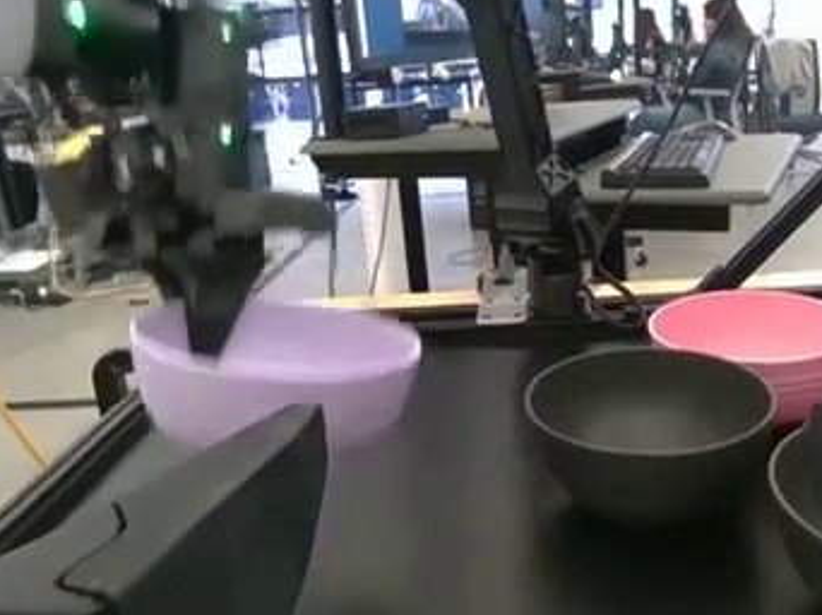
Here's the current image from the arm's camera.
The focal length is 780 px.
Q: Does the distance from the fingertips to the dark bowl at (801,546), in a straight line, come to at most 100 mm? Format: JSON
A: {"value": false}
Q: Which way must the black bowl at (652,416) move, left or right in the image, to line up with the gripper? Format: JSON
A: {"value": "left"}
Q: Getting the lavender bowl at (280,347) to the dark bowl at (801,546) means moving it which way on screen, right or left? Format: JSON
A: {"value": "right"}
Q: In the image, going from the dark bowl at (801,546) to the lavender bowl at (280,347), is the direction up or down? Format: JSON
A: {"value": "up"}
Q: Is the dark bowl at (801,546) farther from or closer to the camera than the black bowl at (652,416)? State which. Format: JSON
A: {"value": "closer"}
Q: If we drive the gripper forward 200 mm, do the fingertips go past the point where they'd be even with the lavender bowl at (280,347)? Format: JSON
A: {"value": false}
